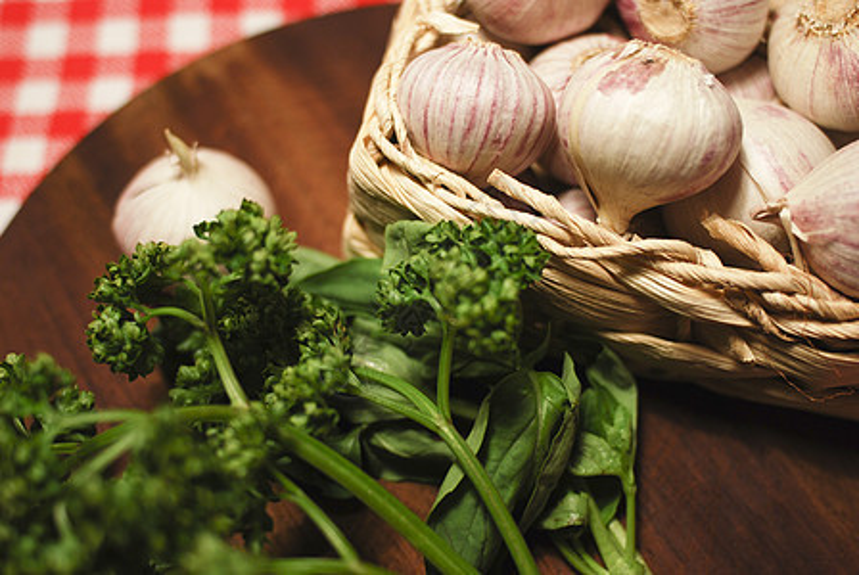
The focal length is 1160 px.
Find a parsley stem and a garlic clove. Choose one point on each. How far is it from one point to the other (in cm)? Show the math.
Parsley stem: pixel (221, 351), depth ≈ 31.3 cm
Garlic clove: pixel (647, 129), depth ≈ 31.9 cm
Offset across the image ≈ 13.1 cm
Depth offset = 31.9 − 31.3 = 0.6 cm
Distance = √(offset across the image² + depth offset²) = √(13.1² + 0.6²) = 13.1 cm
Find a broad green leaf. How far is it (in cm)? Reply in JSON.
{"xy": [553, 437], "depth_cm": 33.6}
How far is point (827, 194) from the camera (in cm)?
32.1
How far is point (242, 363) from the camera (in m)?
0.337
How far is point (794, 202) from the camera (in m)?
0.328
